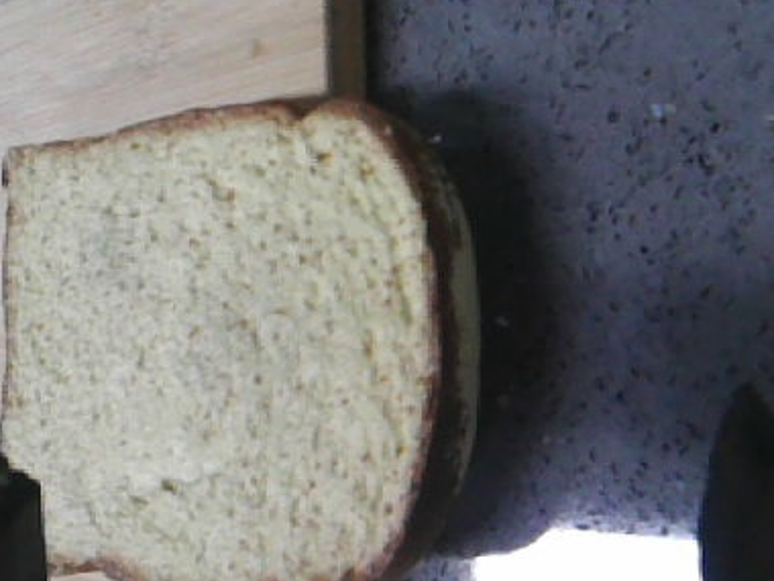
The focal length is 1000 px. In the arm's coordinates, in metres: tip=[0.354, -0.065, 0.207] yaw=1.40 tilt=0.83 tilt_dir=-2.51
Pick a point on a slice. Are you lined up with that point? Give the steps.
Slice: at (243, 292)
Where the gripper would land if it went straight down: (687, 477)
Gap right in the picture ≈ -0.083 m
Gap up in the picture ≈ 0.040 m
Picture right, in the arm's axes = (cos(yaw), sin(yaw)) = (cos(1.40), sin(1.40)) = (0.170, 0.985)
Picture up, in the arm's axes = (-sin(yaw), cos(yaw)) = (-0.985, 0.170)
Move = gap right × picture right + gap up × picture up = -0.083 × (0.170, 0.985) + 0.040 × (-0.985, 0.170) = (-0.054, -0.075) m
New position = tip + move = (0.354, -0.065) + (-0.054, -0.075) = (0.300, -0.140) m
Length of the move = √((-0.054)² + (-0.075)²) = 0.092 m
Lined up (within 0.02 m)? 0.092 ≥ 0.02, so no
